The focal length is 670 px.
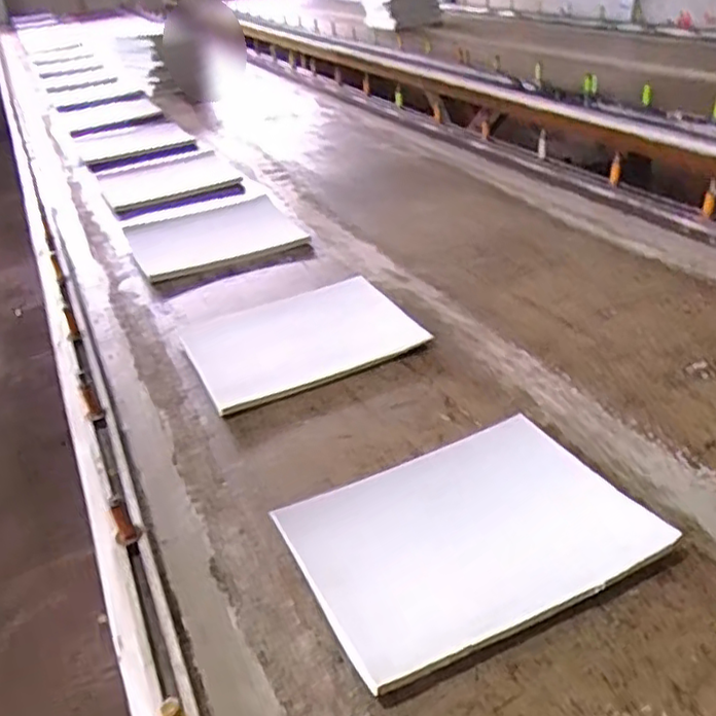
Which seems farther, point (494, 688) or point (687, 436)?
point (687, 436)

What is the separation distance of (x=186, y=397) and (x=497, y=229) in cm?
60.9

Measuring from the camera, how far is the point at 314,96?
2349mm

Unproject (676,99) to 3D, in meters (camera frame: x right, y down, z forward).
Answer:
(0.703, -0.571, 1.487)

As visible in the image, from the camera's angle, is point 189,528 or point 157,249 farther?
point 157,249

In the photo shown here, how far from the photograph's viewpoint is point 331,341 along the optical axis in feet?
2.773

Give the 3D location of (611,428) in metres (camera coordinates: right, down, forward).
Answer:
(0.257, 0.071, 0.683)

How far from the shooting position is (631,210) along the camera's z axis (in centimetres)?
110.7

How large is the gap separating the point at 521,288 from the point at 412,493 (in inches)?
16.39

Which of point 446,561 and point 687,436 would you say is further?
point 687,436

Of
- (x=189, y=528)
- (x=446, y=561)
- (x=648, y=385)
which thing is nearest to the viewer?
(x=446, y=561)

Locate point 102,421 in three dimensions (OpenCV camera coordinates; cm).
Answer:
(-26.6, 6.6, 70.2)

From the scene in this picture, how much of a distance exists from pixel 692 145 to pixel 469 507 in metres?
1.252

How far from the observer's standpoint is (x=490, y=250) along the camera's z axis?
3.482ft

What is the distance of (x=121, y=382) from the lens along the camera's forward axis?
0.856 metres

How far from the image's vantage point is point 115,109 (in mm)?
2433

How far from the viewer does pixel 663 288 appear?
913 millimetres

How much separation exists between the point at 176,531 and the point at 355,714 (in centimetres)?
24.2

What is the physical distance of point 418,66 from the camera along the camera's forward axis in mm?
2154

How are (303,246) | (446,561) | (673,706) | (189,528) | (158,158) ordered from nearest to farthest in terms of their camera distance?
(673,706) → (446,561) → (189,528) → (303,246) → (158,158)

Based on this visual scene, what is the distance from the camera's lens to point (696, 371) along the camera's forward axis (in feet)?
2.429

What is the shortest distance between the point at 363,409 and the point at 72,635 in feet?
3.797
